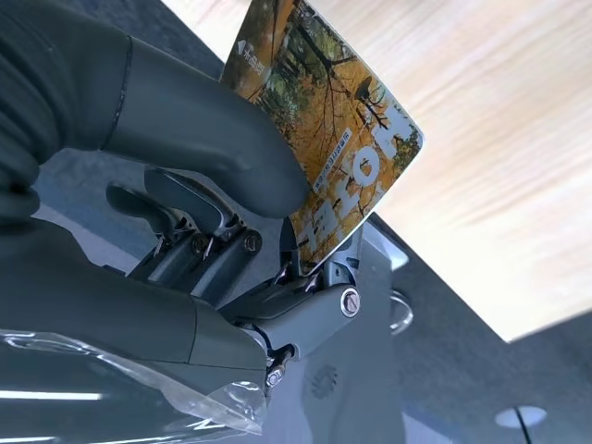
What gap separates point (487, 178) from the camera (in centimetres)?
33.3

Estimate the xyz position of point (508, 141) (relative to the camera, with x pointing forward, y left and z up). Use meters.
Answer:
(0.309, -0.168, 0.063)

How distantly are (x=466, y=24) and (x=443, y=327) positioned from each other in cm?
185.5

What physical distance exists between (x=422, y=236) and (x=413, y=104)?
0.455 feet

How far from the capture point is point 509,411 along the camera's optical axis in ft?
7.644

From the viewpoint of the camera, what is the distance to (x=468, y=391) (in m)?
2.223

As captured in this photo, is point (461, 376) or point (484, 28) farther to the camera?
point (461, 376)

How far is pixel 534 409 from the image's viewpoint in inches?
90.78

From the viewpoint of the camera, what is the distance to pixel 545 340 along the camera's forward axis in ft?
6.295

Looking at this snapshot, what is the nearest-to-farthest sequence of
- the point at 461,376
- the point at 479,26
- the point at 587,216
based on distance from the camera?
1. the point at 479,26
2. the point at 587,216
3. the point at 461,376

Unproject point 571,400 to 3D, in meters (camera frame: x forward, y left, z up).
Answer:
(2.229, -1.607, -1.046)

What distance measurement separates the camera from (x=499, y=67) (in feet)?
0.893

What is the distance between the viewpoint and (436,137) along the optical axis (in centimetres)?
31.2

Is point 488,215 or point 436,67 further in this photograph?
point 488,215

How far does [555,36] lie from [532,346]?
2.110 meters

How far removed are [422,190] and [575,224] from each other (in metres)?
0.151

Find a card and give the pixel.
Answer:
(338, 139)

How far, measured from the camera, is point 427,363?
2.077 metres
